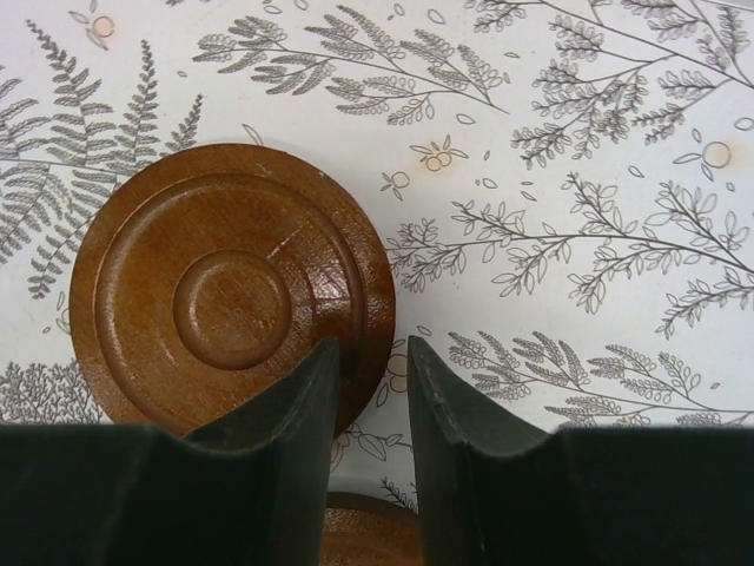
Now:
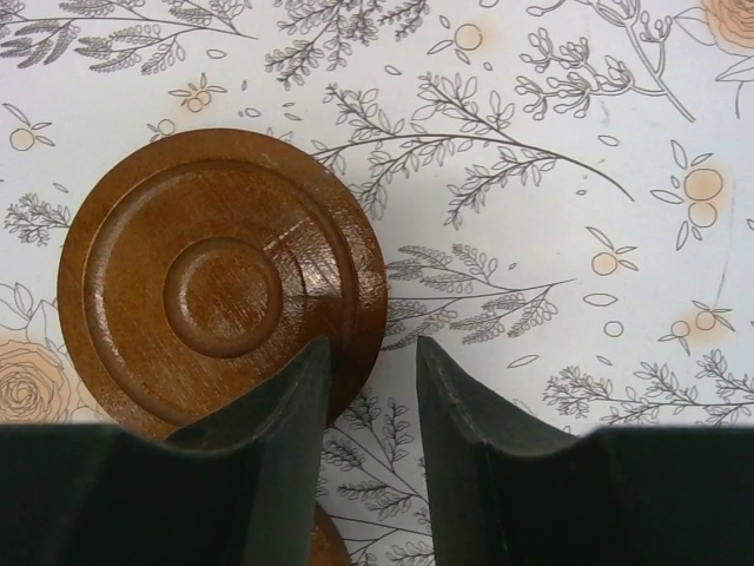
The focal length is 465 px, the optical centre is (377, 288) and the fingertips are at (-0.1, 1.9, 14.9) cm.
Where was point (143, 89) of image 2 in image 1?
[385, 137]
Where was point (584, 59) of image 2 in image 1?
out of view
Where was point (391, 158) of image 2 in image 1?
[617, 256]
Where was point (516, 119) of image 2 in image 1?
[747, 244]
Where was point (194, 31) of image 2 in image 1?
[448, 93]
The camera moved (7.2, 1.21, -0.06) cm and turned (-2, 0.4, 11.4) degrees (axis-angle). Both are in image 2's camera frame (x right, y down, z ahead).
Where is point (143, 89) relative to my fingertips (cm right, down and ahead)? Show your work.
Match in image 1: (385, 137)
Lens distortion: small
Corrected for the turn = (385, 137) rotated by (2, -0.4, -11.4) degrees = (350, 121)
Parallax in x = 350 - 143 = 207 px
Pixels from centre = 350 - 377 = -27 px
Depth = (focal length * move right - pixels from centre * move ahead) / parallax = (465 * 7.2 - (-27) * (-0.06)) / 207 = (3348 - 1.62) / 207 = 3346.38 / 207 = 16.2 cm
Right of the camera ~ -8.3 cm
Down from the camera ~ -7.0 cm
Offset = (right, down, depth) - fingertips = (-8.3, -7.0, 16.2) - (-0.1, 1.9, 14.9) = (-8.2, -8.9, 1.3) cm
Would closing now pinch that exact spot? no
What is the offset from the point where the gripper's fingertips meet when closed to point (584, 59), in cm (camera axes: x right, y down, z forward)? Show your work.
Match in image 1: out of view, so can't triangulate
Estimated depth ~ 15.4 cm
Right of the camera ~ 7.0 cm
Down from the camera ~ -7.7 cm
Offset = (right, down, depth) - fingertips = (7.0, -7.7, 15.4) - (-0.1, 1.9, 14.9) = (7.1, -9.6, 0.5) cm
Would closing now pinch that exact spot? no
